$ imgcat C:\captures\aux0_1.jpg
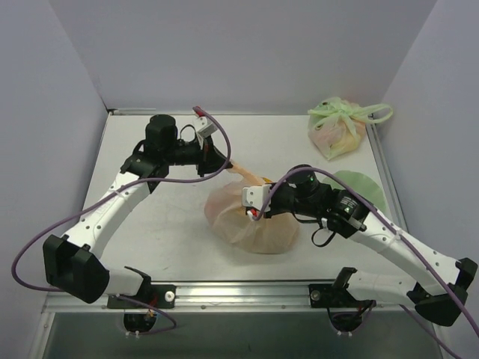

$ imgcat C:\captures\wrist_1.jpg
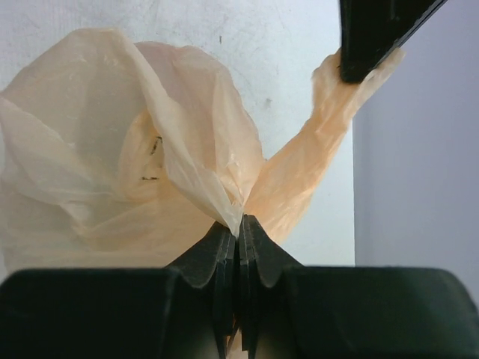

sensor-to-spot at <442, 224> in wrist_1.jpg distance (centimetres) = 56.4
